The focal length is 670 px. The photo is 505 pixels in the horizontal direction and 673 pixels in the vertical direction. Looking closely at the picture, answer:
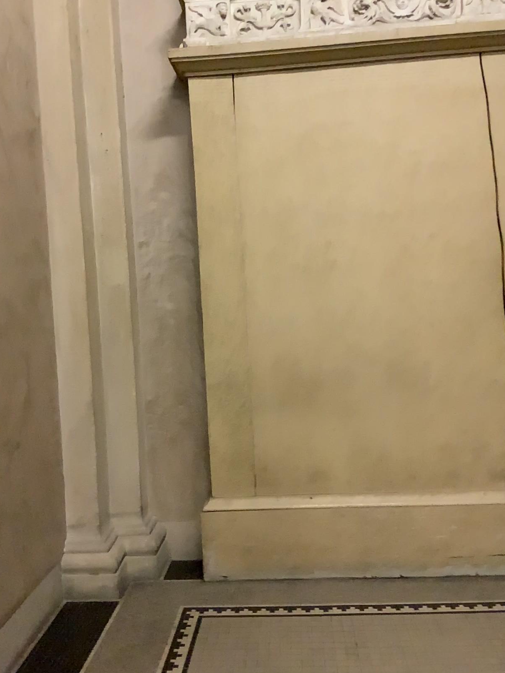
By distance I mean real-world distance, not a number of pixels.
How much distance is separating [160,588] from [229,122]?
233cm

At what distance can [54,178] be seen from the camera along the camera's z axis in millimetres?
3196

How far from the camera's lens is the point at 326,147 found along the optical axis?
10.8 ft

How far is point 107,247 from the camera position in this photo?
3.44m

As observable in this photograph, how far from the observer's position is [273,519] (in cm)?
337

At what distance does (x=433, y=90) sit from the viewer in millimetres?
3239

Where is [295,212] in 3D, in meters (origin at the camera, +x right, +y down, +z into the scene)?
(0.22, -0.62, 3.32)

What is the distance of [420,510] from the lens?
3.34 m

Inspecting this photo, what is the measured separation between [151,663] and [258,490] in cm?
102

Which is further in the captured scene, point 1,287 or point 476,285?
point 476,285

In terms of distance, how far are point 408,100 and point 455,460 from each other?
1794 millimetres

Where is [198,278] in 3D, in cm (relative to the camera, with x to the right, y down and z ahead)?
(-27, -30, 338)

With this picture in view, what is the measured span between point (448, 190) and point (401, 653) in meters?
2.08

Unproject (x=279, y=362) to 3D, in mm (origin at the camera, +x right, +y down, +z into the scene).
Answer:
(138, 133, 3382)

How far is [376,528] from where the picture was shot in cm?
335

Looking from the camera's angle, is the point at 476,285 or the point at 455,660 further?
the point at 476,285

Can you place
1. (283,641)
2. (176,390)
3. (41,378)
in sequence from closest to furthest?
(283,641)
(41,378)
(176,390)

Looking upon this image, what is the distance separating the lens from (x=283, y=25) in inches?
129

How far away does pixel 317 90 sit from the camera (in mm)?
3272

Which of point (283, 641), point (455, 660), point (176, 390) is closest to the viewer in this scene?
point (455, 660)

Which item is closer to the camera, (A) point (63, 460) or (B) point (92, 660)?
(B) point (92, 660)

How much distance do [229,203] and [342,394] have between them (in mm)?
1115

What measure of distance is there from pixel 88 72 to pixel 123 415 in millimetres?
1793
